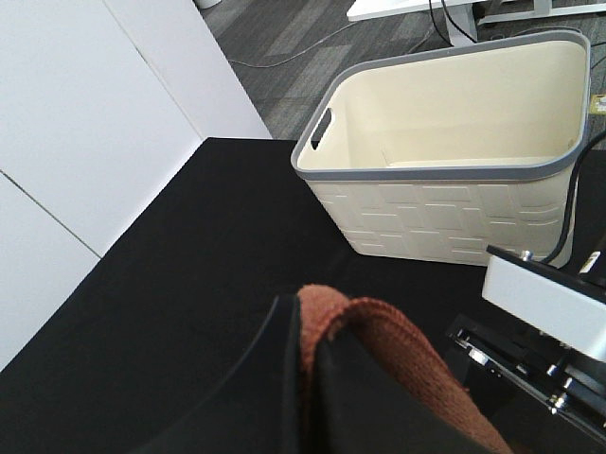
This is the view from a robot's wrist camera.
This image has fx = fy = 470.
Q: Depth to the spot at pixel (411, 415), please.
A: That's 6.8 cm.
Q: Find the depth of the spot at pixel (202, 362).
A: The camera is 56.9 cm from the spot at pixel (202, 362).
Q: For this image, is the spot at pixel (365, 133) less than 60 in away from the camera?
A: yep
